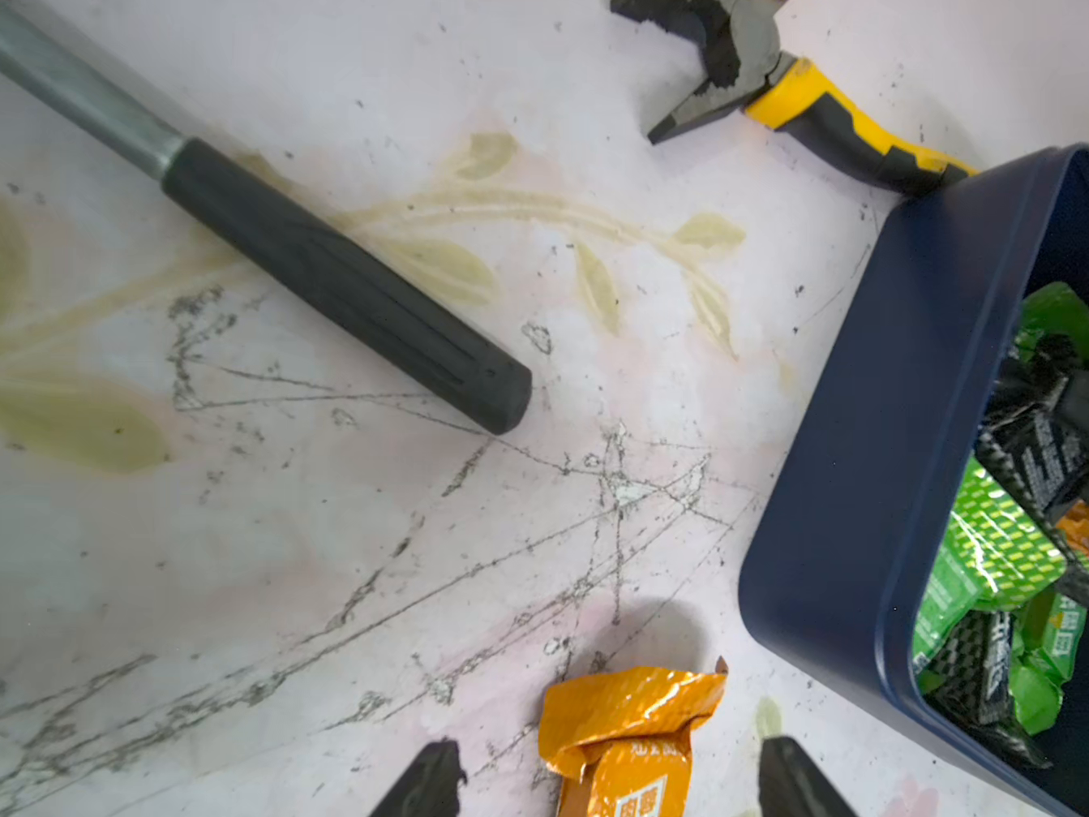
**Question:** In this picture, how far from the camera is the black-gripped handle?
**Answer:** 109 millimeters

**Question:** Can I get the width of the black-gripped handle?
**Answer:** 16 millimeters

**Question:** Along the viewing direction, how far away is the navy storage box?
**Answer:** 167 millimeters

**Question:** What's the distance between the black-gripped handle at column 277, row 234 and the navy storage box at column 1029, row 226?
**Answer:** 205 millimeters

